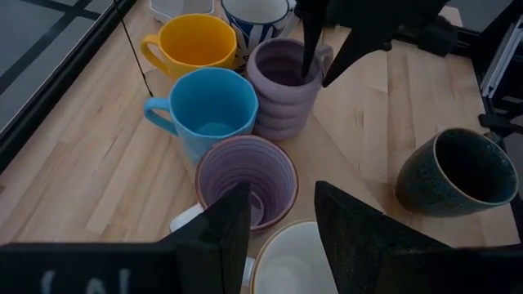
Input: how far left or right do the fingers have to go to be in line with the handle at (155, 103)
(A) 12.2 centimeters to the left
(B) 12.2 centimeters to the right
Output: (A) 12.2 centimeters to the left
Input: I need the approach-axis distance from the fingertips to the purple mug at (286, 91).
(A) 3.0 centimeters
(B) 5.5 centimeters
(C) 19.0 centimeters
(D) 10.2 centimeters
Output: (C) 19.0 centimeters
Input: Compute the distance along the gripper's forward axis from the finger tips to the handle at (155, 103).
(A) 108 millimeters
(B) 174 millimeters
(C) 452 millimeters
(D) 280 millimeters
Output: (B) 174 millimeters
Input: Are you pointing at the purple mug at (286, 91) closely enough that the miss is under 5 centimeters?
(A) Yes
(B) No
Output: (A) Yes
